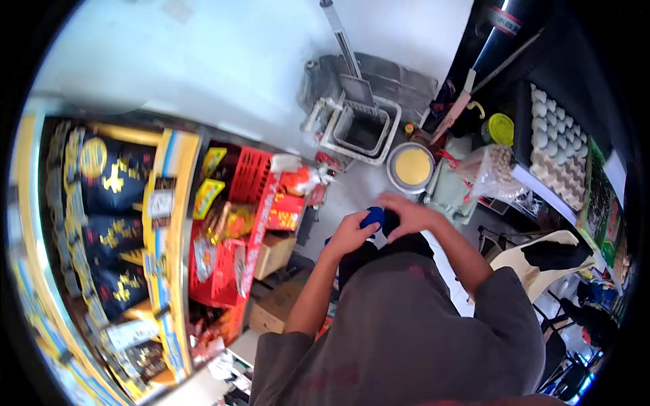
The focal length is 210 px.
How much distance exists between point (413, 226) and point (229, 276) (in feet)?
2.586

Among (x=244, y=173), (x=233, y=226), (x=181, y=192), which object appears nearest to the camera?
(x=181, y=192)

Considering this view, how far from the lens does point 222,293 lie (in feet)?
2.660

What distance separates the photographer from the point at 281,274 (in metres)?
1.350

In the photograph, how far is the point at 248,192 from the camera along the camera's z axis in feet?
2.514

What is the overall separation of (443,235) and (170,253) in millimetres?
678

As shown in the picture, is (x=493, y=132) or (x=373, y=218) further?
(x=493, y=132)

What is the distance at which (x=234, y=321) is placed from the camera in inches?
32.74

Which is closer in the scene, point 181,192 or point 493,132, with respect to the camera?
point 181,192

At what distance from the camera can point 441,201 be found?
3.236 ft

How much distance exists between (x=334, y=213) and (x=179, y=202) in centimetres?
117.5

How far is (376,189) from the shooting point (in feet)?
4.721

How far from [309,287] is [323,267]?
0.059 metres

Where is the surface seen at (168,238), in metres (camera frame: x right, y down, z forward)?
(-0.380, 0.069, 0.400)

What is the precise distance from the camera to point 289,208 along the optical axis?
1097 millimetres

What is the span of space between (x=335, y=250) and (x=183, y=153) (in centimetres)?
40.4

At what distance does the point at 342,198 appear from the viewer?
146.0cm

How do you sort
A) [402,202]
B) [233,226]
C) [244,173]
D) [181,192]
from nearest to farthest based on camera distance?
1. [181,192]
2. [402,202]
3. [233,226]
4. [244,173]

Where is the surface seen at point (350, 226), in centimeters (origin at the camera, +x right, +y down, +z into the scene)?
(6.0, 3.9, 47.6)

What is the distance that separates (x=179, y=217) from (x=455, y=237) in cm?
66.2

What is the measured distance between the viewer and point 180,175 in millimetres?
381

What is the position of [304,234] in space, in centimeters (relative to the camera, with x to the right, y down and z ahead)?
(-15.1, 18.5, 155.0)
